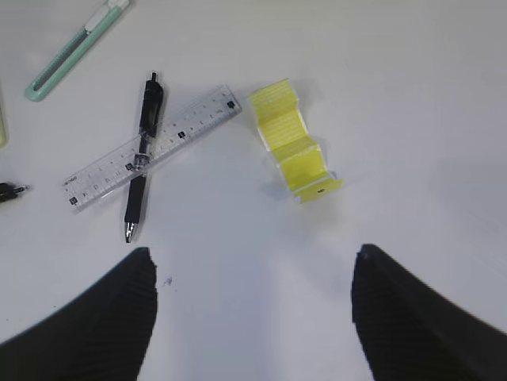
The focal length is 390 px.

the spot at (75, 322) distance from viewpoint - 7.8 cm.
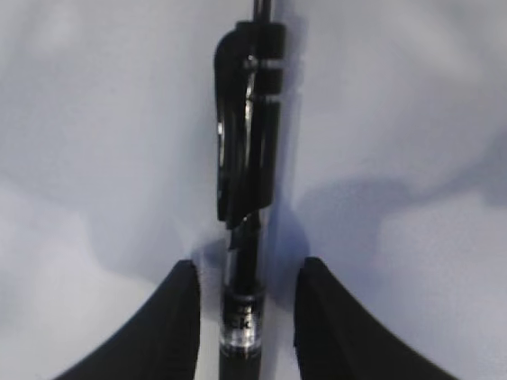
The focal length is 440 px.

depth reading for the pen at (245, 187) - 10.8 cm.
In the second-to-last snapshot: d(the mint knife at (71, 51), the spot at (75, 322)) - 34.1 cm.
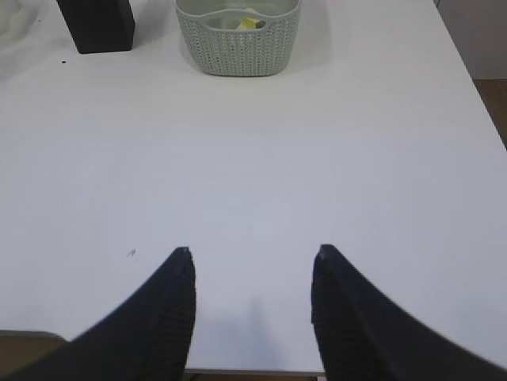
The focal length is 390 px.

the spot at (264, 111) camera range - 47.6 cm.
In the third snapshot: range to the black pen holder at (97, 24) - 52.0 cm.
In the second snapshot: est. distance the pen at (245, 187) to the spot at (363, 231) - 3.6 cm.
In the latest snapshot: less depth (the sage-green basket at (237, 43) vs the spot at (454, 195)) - The spot at (454, 195).
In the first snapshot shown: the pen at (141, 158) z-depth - 32.3 cm.
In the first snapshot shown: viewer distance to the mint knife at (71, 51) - 35.8 cm.
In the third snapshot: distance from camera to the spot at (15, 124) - 47.2 cm.
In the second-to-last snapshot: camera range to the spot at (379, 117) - 11.0 cm.
